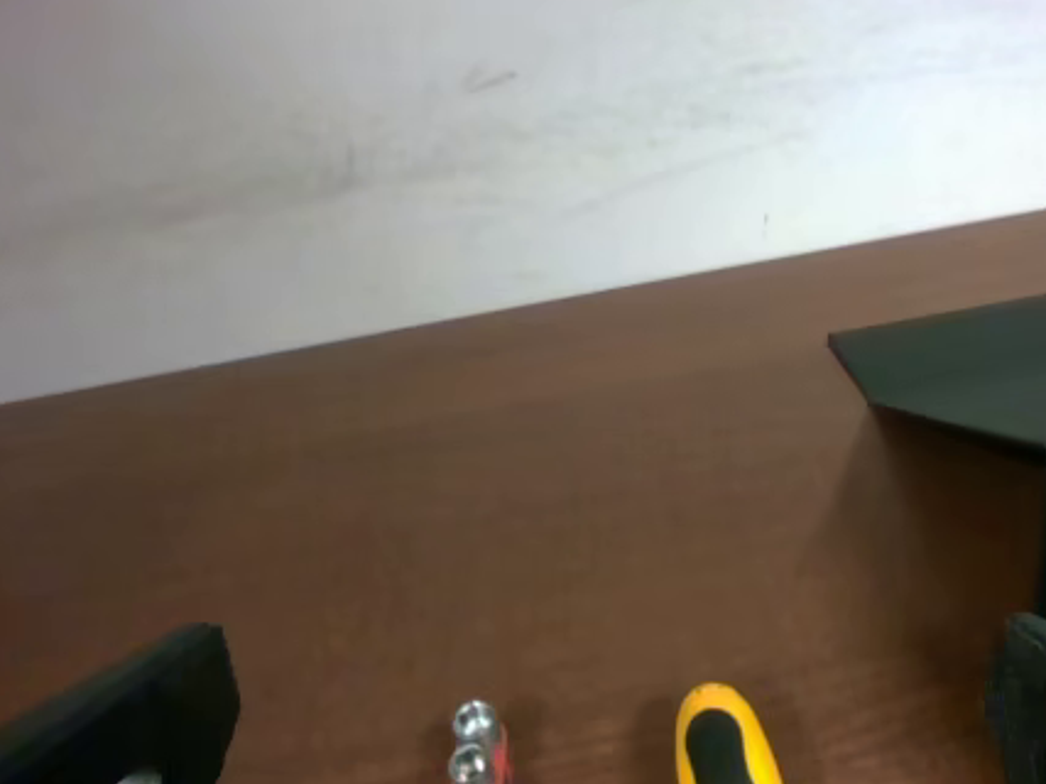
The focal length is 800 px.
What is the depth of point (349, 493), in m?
0.442
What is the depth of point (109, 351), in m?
0.618
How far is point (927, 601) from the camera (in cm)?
31.2
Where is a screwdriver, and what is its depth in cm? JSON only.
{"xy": [728, 777], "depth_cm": 23.0}
